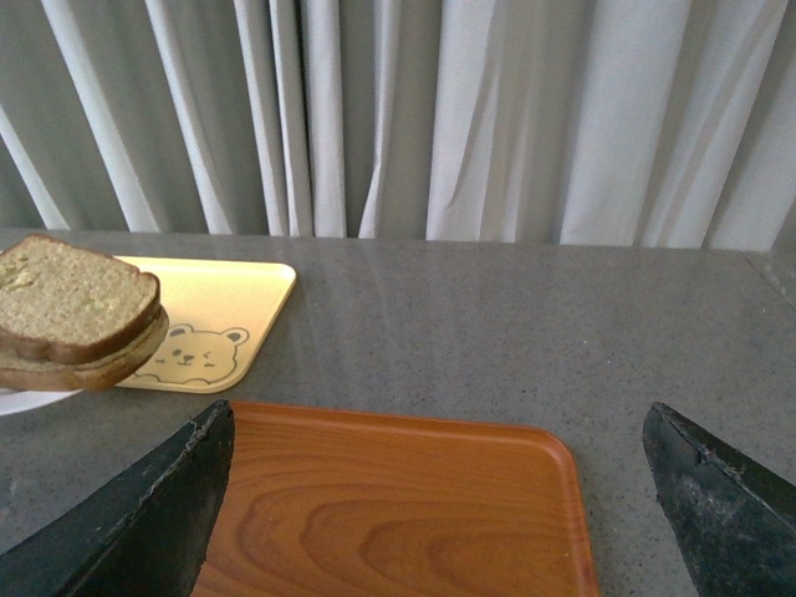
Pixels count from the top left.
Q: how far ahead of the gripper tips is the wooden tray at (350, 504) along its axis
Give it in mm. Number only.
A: 158
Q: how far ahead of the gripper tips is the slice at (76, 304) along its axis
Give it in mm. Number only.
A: 240
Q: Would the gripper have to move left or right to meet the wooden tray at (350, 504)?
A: left
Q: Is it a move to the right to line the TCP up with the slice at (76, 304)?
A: no
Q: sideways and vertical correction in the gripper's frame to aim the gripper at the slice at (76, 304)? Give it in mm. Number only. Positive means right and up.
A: -248, -113
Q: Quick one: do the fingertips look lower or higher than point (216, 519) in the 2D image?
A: higher
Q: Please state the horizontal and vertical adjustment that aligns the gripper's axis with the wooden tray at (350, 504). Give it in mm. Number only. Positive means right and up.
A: -43, -231
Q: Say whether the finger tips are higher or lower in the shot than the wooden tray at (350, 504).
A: higher
